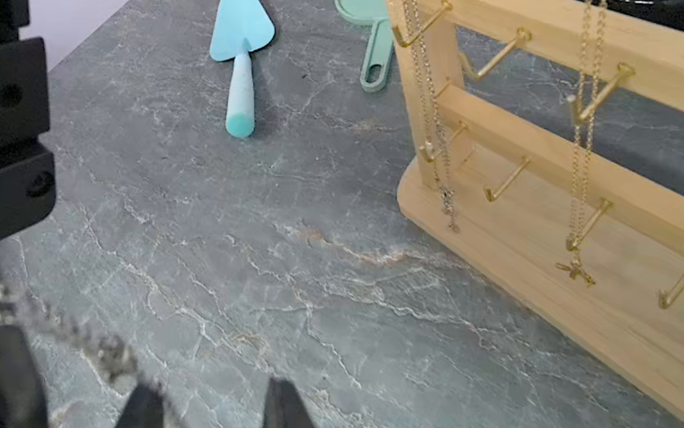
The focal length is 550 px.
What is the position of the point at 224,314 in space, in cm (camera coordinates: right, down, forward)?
(-9.0, 6.8, 41.9)

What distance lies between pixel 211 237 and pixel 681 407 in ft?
0.97

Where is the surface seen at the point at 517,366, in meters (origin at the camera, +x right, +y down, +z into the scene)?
(0.092, 0.076, 0.369)

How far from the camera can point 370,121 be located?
1.568 feet

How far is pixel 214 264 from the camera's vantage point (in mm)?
441

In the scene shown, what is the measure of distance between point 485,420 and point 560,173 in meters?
0.14

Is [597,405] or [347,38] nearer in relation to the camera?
[597,405]

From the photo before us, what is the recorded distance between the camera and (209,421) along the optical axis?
38.3cm

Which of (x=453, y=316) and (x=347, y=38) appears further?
(x=347, y=38)

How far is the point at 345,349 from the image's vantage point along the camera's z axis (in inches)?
15.39

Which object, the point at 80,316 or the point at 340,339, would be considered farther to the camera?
the point at 80,316

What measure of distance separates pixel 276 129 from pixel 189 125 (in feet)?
0.31

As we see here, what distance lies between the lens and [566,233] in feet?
1.28

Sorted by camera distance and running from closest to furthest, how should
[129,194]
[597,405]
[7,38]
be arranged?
[7,38]
[597,405]
[129,194]

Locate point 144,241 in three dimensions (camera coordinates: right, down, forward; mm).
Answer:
(-172, 23, 465)

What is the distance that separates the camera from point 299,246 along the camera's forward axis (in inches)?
17.09

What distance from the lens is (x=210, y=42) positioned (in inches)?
22.88

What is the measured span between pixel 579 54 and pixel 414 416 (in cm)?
21.3

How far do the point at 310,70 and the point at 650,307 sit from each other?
0.991ft

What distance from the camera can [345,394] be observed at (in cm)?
37.7

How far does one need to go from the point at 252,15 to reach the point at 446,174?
0.999ft

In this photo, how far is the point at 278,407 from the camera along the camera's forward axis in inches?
3.75

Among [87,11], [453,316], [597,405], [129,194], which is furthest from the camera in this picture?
[87,11]
